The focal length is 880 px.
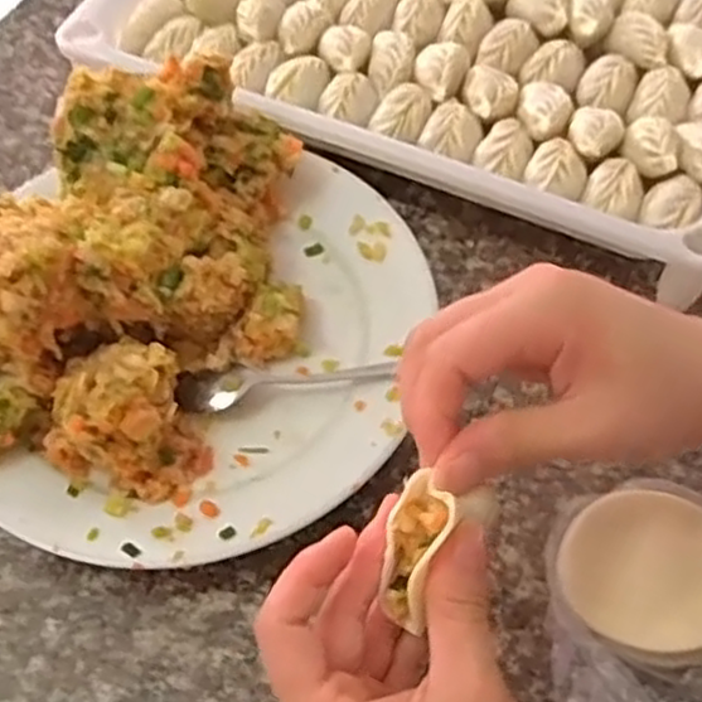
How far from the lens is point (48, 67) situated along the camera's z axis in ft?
1.918

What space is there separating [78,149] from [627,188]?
263 millimetres

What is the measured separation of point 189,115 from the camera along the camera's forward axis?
444 mm

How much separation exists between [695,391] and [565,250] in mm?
208

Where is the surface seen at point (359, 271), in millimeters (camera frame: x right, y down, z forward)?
(5, -38, 463)

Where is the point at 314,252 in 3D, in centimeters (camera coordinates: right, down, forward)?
(-1.9, -4.8, 47.7)

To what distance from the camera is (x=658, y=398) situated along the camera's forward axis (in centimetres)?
28.3

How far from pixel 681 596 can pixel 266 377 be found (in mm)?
207

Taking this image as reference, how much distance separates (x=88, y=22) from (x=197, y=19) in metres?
0.060

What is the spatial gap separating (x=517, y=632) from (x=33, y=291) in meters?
0.251

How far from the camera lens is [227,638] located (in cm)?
36.9

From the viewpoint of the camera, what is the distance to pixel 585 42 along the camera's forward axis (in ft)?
1.701

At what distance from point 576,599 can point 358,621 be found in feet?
0.372

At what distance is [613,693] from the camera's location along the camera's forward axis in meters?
0.340

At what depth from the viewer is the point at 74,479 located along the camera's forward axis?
1.301ft

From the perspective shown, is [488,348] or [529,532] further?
[529,532]

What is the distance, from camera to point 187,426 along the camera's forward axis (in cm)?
41.4

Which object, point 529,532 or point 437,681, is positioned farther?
point 529,532

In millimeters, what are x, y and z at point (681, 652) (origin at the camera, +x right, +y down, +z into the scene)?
(133, 121, 340)

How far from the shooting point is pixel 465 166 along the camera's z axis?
1.517 ft
